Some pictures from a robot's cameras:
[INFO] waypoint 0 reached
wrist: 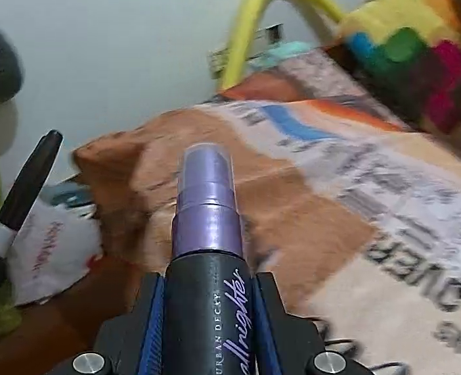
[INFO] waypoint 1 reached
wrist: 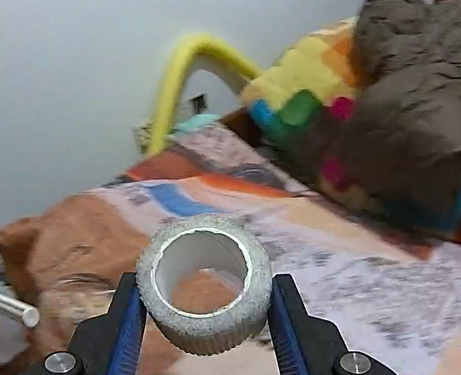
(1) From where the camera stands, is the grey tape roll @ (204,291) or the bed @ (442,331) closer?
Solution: bed
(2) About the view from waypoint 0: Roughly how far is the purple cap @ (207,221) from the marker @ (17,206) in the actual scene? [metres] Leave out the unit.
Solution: 0.097
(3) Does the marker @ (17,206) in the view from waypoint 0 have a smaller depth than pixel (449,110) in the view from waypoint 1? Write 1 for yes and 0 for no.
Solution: 1
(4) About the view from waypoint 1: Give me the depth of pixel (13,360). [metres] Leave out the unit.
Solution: 0.944
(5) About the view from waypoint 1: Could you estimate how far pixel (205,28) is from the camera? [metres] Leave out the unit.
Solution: 1.433
